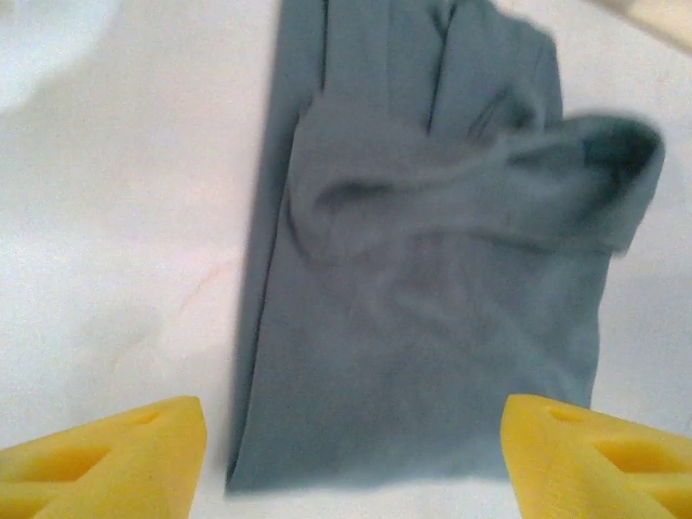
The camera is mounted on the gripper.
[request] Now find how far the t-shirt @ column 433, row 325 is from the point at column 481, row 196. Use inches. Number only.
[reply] 3.5
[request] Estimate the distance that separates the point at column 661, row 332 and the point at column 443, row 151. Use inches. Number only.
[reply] 11.7
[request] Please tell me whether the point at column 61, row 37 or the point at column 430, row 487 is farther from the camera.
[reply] point at column 430, row 487
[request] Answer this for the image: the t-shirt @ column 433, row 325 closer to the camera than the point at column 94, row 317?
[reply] Nope.
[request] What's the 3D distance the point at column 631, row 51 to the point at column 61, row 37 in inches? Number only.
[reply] 20.0
